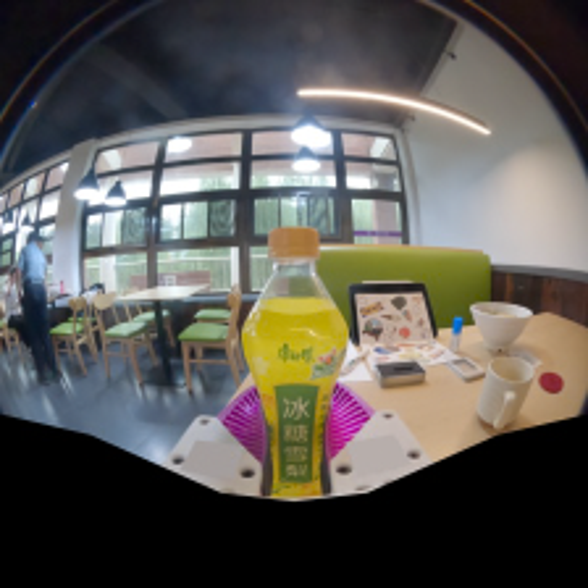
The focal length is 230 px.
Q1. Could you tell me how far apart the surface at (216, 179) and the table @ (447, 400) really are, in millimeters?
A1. Roughly 3329 millimeters.

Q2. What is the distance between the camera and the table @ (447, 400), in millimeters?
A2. It's 265 millimeters away.

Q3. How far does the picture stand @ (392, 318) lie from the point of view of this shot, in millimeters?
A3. Approximately 591 millimeters.

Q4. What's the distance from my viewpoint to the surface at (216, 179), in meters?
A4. That's 2.776 meters.

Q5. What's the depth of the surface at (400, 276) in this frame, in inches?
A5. It's about 46.4 inches away.

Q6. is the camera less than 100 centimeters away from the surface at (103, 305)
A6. no

